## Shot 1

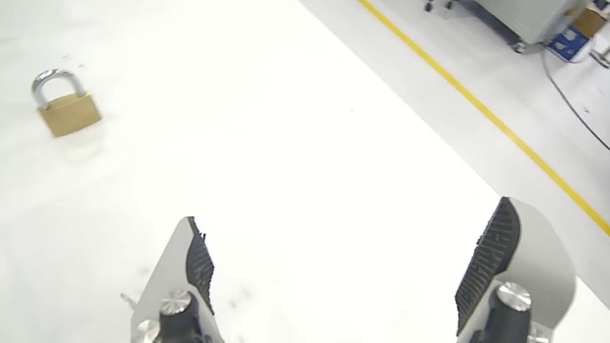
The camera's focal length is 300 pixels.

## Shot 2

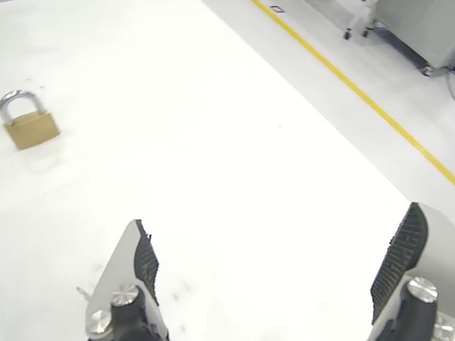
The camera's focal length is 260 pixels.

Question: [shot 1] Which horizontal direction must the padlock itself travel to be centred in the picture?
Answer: right

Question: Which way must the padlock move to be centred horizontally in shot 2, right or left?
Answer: right

